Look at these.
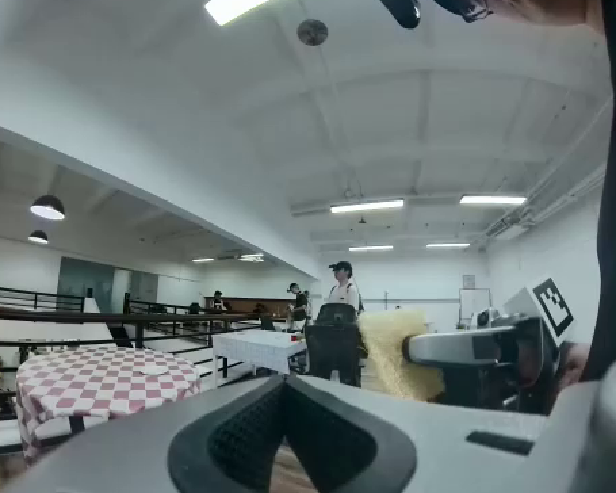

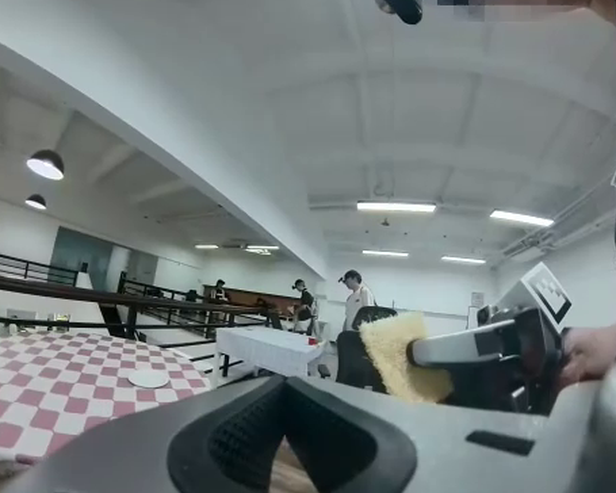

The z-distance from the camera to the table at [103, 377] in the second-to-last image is 0.5 metres.
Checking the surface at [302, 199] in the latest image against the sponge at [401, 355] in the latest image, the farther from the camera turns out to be the surface at [302, 199] in the latest image.
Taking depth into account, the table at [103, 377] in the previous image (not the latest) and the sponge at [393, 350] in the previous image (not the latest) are 1.2 metres apart.
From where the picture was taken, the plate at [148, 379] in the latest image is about 0.5 metres away.
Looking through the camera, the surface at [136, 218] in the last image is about 5.2 metres away.
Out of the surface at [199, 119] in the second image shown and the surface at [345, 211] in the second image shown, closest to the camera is the surface at [199, 119] in the second image shown.
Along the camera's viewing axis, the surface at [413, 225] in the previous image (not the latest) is 5.6 metres out.
